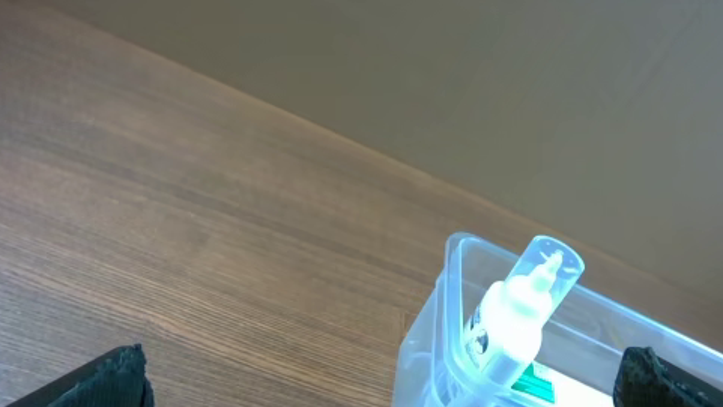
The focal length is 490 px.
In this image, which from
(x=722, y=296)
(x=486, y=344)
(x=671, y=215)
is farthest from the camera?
(x=722, y=296)

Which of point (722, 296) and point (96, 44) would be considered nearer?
point (96, 44)

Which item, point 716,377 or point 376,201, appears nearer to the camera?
point 716,377

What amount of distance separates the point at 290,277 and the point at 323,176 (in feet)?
0.559

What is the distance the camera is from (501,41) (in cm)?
54.1

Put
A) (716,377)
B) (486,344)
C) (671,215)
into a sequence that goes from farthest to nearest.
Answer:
(671,215), (716,377), (486,344)

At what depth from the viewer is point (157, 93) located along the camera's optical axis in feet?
1.687

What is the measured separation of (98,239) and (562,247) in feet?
0.937

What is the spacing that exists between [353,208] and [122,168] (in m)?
0.208

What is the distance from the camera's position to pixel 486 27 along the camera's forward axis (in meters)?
0.537

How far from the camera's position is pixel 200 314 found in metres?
0.308

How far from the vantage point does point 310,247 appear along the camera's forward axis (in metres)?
0.408

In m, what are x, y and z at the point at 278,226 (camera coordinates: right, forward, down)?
(-0.069, 0.414, 0.019)

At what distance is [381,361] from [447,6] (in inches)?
15.20

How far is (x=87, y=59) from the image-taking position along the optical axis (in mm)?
515

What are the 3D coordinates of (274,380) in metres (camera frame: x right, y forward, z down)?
(-0.051, 0.290, 0.104)

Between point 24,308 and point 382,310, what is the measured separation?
22.8cm

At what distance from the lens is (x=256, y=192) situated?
17.35 inches

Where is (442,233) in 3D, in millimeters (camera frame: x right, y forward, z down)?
(87, 521, 32)

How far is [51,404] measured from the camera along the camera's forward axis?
7.2cm

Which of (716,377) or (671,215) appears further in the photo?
(671,215)

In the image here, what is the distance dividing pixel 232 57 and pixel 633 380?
0.575 m

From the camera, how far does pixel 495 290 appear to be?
0.263 metres
